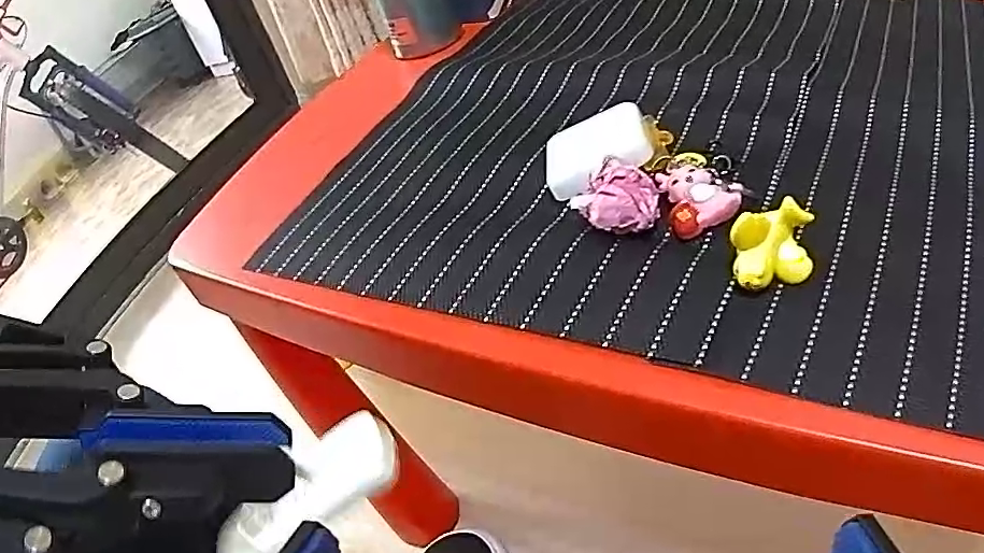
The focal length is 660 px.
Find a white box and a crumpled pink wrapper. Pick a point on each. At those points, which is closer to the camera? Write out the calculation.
White box: at (597, 149), depth ≈ 33.1 cm
Crumpled pink wrapper: at (623, 198), depth ≈ 29.3 cm
Comparison: 29.3 < 33.1
Closer to the camera: crumpled pink wrapper
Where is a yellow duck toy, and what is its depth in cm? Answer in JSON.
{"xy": [770, 245], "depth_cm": 26.7}
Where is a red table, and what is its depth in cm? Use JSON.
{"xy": [797, 416], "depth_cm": 23.3}
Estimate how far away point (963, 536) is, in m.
0.612
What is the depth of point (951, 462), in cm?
20.5
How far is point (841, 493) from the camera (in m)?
0.240
